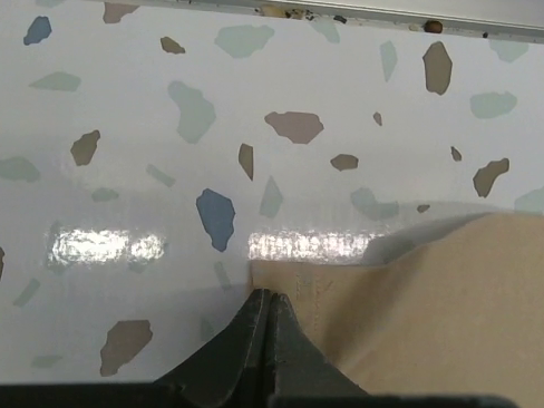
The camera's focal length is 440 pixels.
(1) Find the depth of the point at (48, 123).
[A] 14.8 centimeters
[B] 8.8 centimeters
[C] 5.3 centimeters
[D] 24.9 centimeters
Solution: A
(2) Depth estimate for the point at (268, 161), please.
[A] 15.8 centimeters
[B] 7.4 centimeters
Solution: A
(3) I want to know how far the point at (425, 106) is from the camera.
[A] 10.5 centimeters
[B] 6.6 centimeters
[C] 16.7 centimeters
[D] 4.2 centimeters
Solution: C
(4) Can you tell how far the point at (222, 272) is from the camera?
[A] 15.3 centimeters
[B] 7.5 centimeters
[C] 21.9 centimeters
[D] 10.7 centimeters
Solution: A
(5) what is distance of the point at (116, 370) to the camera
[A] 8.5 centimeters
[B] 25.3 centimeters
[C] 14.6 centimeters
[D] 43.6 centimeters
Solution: C
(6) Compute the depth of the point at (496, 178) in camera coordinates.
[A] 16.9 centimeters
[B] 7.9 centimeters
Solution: A
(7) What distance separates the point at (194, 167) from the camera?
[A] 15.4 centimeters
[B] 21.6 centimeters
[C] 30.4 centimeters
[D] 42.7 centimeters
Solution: A
